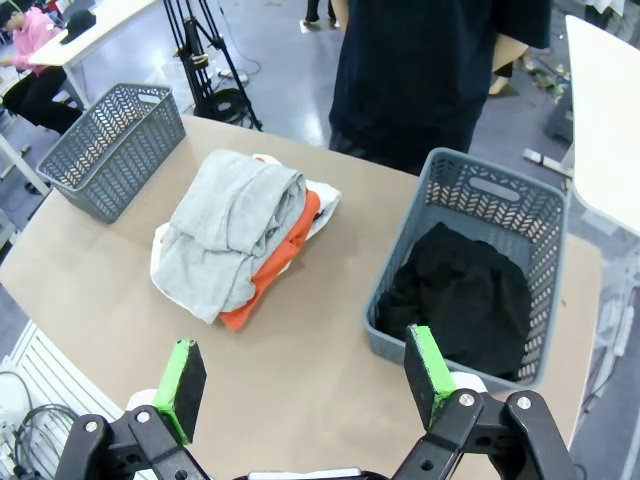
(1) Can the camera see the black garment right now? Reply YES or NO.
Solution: YES.
